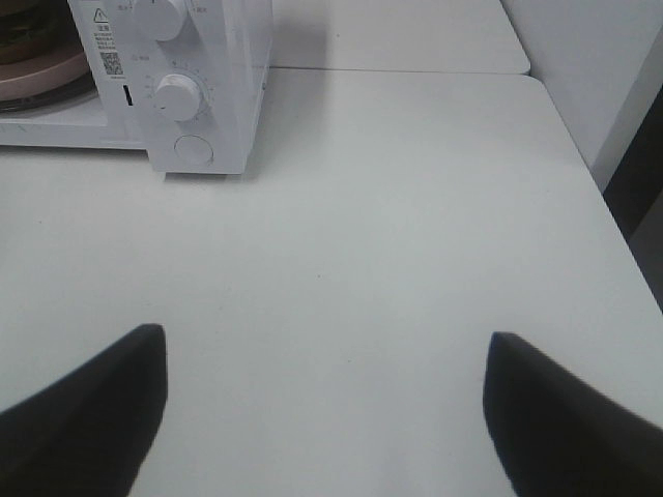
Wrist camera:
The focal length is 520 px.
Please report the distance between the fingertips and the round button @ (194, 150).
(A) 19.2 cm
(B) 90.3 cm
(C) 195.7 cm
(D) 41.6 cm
D
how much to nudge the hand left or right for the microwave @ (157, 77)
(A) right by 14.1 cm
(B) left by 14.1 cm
B
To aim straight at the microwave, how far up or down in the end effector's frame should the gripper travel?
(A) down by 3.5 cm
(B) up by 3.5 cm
B
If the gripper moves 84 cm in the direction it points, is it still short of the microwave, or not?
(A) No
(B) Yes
A
